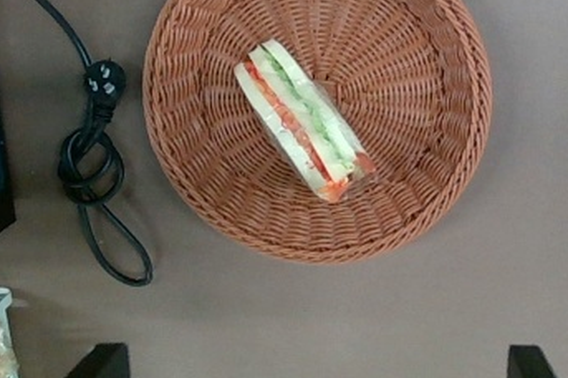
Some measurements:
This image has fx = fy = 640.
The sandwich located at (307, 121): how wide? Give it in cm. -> Close to 5 cm.
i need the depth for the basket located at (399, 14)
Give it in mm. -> Depth: 554 mm.
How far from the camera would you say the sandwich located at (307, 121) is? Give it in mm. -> The camera is 502 mm from the sandwich located at (307, 121).
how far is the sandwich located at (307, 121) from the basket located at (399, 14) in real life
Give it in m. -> Roughly 0.13 m in a straight line.
